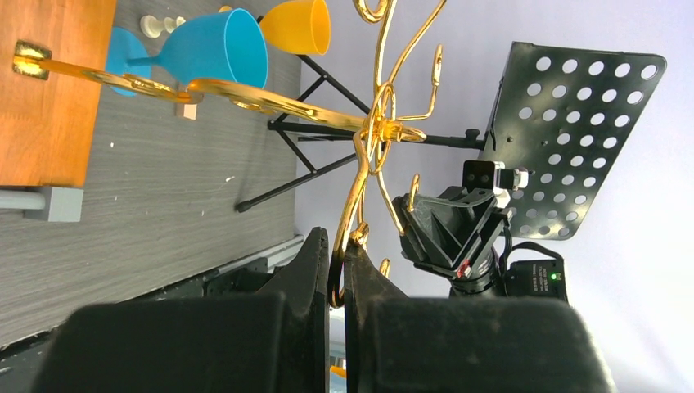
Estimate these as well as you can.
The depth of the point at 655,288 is 74.9 cm.
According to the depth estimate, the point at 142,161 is 44.5 cm from the camera.
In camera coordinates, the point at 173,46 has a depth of 35.8 cm.
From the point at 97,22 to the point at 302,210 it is 64.1 cm.
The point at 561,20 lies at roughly 76.4 cm from the camera.
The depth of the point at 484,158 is 67.7 cm.
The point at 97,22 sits 35.3 cm from the camera.
